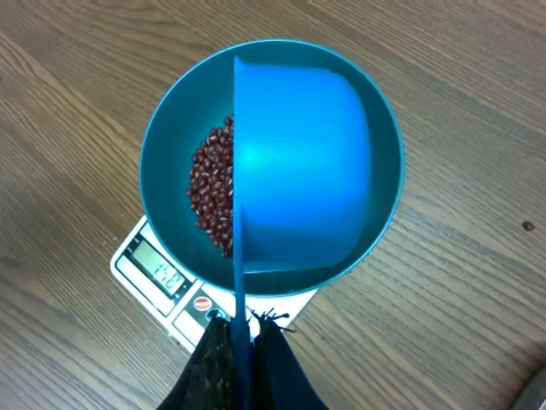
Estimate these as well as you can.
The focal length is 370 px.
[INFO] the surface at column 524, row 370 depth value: 11.4 in
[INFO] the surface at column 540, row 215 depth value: 12.1 in
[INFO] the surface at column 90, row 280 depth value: 13.2 in
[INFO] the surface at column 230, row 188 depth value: 10.8 in
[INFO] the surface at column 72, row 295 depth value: 13.2 in
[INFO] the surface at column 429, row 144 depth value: 12.9 in
